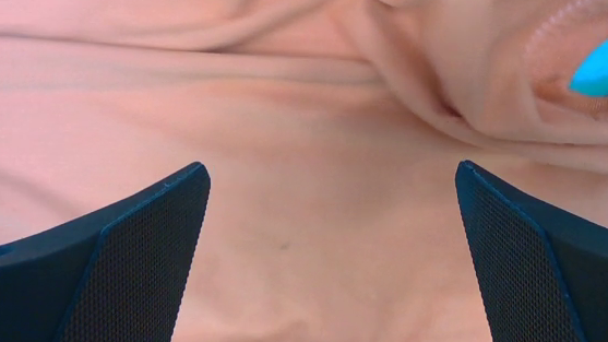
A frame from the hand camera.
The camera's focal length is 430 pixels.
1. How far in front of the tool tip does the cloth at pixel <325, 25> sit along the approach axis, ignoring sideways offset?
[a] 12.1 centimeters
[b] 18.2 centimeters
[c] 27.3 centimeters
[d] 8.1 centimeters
[d]
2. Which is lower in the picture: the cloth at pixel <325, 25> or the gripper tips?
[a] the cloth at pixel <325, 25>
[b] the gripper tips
[b]
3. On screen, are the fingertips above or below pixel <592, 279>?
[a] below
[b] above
[b]
